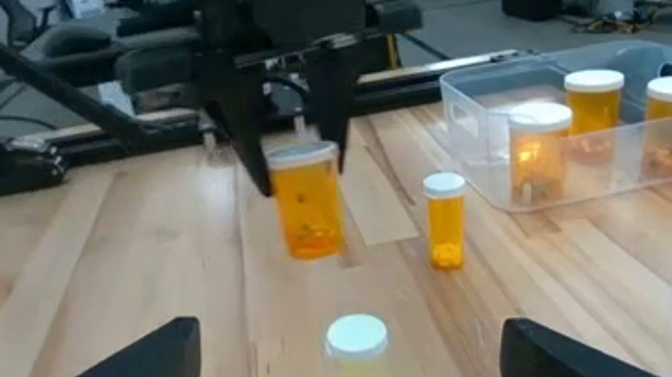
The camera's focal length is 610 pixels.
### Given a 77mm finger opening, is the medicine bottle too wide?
no

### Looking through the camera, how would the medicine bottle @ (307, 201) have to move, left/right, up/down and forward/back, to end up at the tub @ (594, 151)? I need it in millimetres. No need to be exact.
right: 215mm, up: 42mm and forward: 75mm

